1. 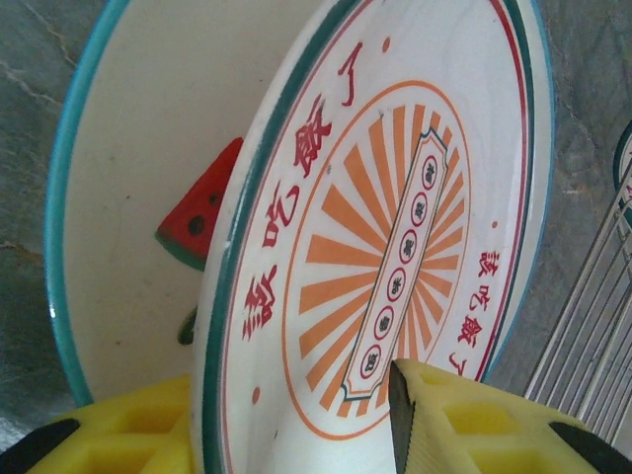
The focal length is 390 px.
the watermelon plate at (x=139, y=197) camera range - 85 millimeters
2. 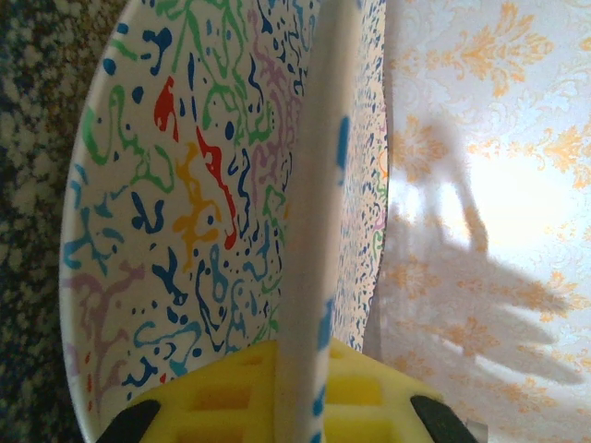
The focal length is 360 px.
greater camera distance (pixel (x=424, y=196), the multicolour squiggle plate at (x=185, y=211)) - Pixel (x=424, y=196)
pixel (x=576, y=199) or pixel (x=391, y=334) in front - Pixel (x=576, y=199)
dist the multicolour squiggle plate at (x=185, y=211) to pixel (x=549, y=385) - 443 millimeters
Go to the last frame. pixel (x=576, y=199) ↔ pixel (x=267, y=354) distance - 305 millimeters
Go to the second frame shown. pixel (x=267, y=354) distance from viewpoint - 81 millimeters
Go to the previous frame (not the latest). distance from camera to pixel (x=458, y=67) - 116 millimeters
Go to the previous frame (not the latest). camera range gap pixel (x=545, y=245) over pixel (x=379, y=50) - 167 millimeters
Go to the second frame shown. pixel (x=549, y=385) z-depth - 377 millimeters
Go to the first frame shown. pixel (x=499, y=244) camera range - 169 millimeters
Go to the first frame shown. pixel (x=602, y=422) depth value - 465 millimeters
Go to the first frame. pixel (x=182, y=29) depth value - 84 millimeters
